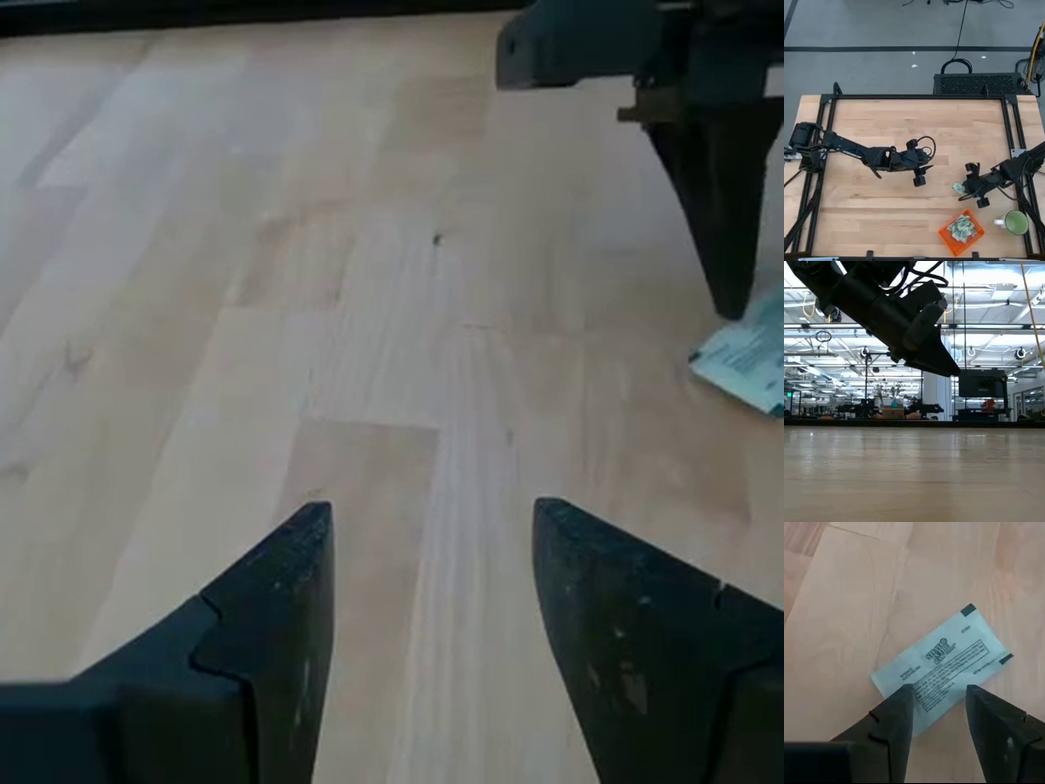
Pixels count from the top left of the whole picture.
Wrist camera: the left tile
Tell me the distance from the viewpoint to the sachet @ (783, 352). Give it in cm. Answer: about 23.4 cm
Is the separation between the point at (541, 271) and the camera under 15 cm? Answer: nope
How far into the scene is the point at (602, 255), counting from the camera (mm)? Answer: about 277 mm
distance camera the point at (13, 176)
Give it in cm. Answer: about 36.2 cm
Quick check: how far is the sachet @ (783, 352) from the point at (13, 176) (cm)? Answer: about 36.4 cm
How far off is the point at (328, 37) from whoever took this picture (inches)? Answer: about 16.1 in
